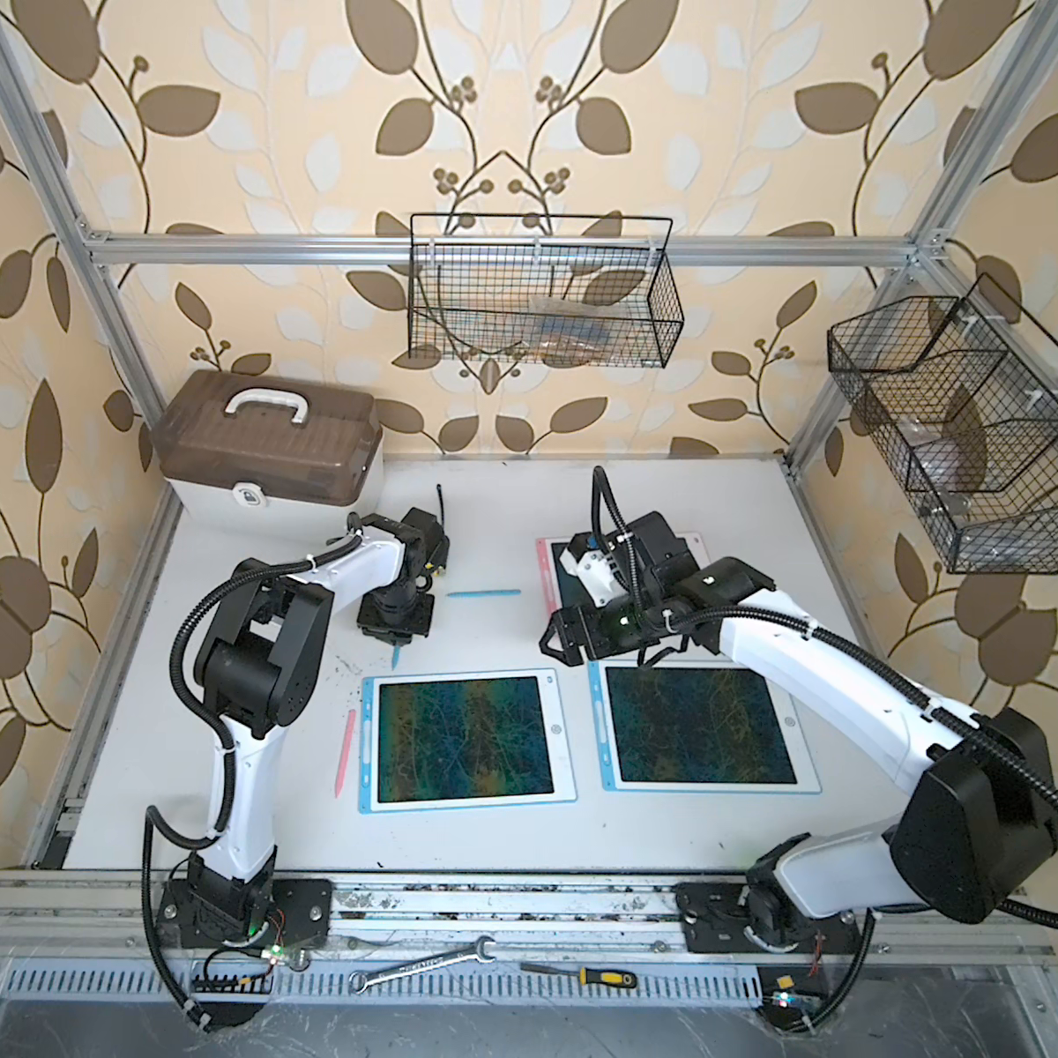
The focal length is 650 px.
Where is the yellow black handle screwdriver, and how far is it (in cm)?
(587, 976), 71.2 cm
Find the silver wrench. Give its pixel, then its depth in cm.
(427, 967), 72.3 cm
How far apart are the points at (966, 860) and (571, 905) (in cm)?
46.1
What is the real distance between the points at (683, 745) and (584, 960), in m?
0.296
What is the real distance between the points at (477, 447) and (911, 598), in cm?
74.5
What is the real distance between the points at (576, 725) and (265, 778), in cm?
45.7
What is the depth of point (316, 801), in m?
0.873
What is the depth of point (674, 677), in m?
0.950
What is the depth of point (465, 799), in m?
0.844
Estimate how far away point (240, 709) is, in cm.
57.0
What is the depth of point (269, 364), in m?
1.107
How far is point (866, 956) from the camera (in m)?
0.713
